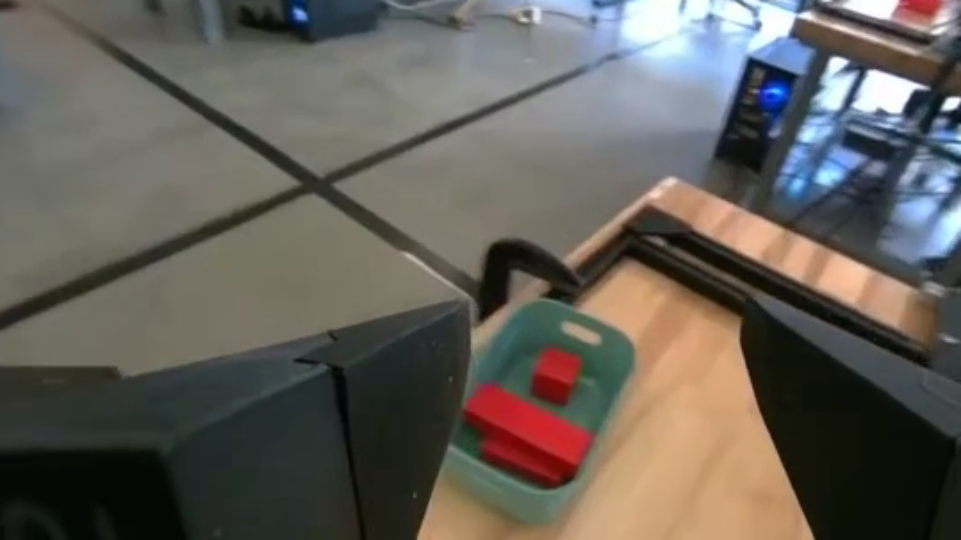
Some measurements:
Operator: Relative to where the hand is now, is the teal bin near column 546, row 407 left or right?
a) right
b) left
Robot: b)
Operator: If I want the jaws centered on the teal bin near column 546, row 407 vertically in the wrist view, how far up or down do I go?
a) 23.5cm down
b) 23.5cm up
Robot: a)
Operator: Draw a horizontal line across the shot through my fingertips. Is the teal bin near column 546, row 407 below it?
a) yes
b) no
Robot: a)
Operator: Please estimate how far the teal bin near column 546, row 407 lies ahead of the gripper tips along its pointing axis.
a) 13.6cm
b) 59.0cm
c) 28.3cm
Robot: c)
